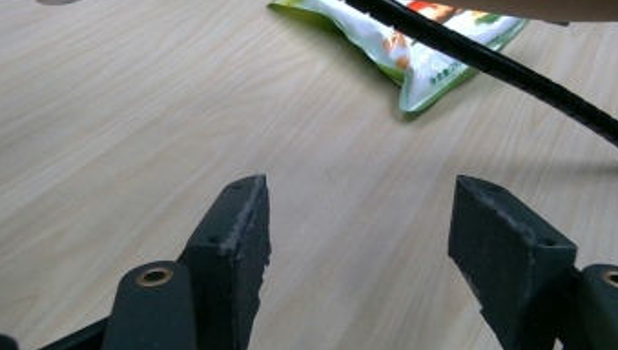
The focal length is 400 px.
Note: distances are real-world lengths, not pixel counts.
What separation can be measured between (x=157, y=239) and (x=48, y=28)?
269 mm

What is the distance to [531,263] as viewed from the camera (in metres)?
0.070

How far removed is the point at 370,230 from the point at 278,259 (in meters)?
0.051

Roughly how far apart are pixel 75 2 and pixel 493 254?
448mm

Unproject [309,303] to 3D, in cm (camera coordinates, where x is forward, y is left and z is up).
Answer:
(18.1, 0.0, -5.9)

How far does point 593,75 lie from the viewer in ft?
0.993

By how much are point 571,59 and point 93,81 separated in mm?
382

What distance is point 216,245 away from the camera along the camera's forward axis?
7.1 centimetres

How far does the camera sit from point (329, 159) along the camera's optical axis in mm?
244

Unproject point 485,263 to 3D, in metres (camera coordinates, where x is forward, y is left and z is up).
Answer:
(0.086, -0.040, -0.020)

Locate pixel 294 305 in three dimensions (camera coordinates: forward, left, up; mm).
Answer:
(181, 6, -60)

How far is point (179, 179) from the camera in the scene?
9.26 inches

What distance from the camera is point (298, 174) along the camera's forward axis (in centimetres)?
23.6

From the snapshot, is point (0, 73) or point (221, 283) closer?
point (221, 283)

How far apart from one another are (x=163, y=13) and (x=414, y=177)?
0.948ft

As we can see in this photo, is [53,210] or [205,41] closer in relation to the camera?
[53,210]

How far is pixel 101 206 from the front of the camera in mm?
223

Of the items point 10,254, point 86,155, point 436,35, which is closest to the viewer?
point 436,35

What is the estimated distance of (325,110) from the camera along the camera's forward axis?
0.904 feet

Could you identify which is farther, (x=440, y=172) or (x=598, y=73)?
(x=598, y=73)

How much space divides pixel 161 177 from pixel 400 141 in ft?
0.489

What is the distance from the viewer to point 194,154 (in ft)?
0.817

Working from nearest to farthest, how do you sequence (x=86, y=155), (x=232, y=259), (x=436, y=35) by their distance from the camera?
(x=232, y=259) → (x=436, y=35) → (x=86, y=155)
